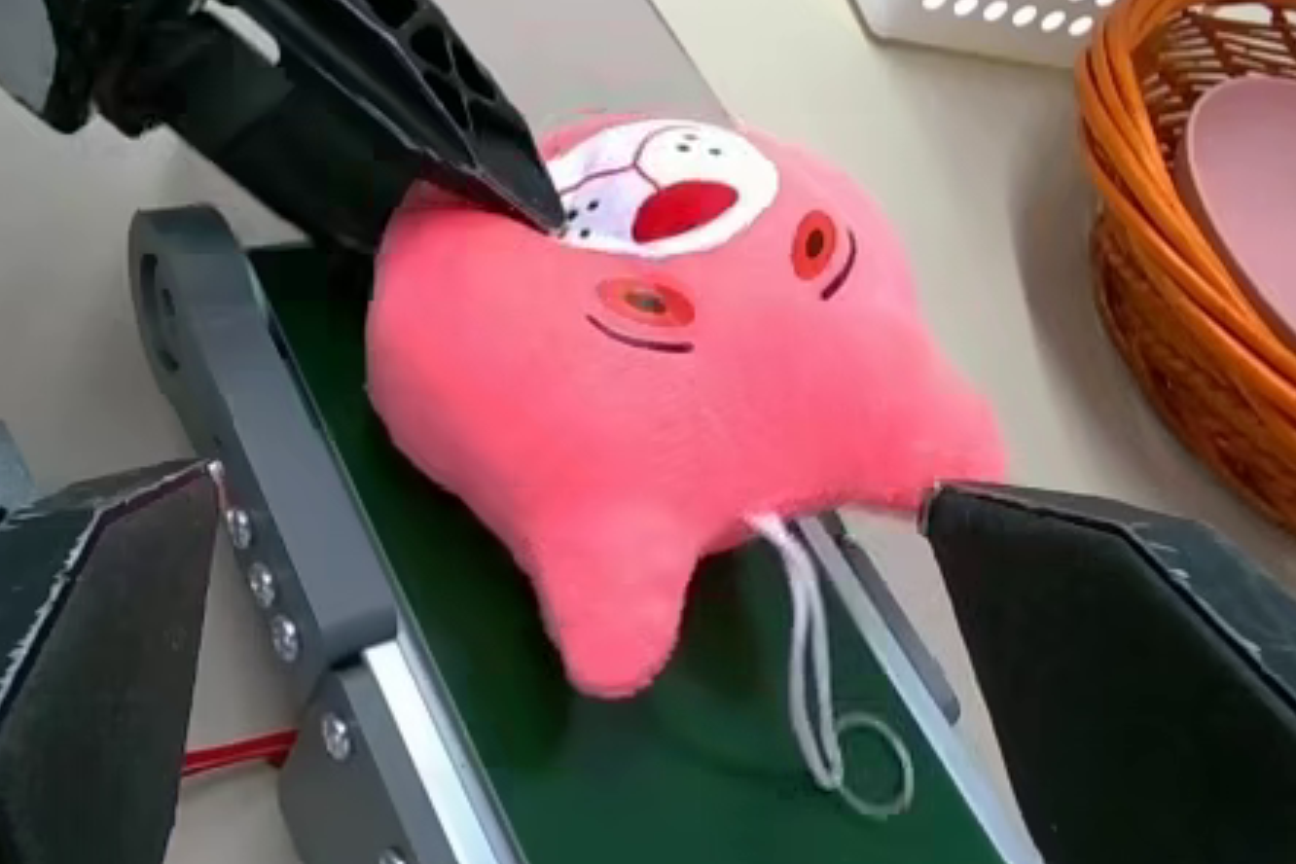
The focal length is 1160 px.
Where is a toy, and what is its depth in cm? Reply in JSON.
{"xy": [658, 351], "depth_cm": 17.7}
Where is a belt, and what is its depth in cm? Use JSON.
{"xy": [658, 763], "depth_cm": 18.2}
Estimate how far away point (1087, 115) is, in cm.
33.8
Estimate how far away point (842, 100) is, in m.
0.407
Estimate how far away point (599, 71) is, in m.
0.373
